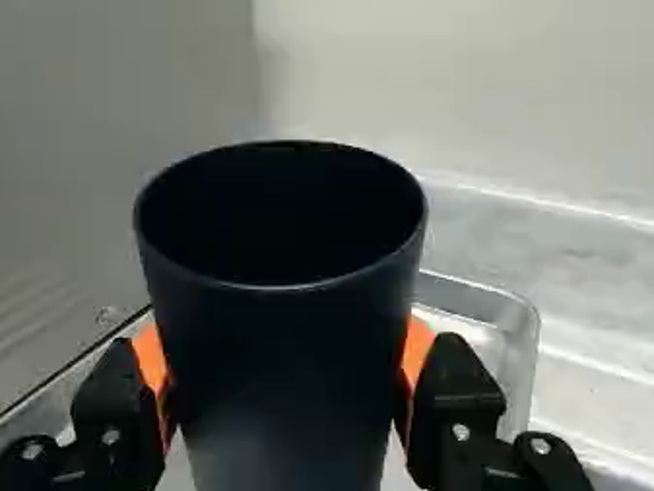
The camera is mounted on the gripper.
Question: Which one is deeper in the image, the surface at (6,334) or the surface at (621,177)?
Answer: the surface at (621,177)

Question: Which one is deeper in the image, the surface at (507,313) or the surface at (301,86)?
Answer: the surface at (301,86)

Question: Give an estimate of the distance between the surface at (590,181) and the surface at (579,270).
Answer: 66 millimeters

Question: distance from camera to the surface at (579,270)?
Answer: 359 millimeters

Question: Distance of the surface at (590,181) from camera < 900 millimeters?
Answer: yes

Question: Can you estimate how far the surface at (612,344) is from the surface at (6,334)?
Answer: 393 millimeters

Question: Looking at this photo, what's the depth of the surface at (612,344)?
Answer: 361 millimeters

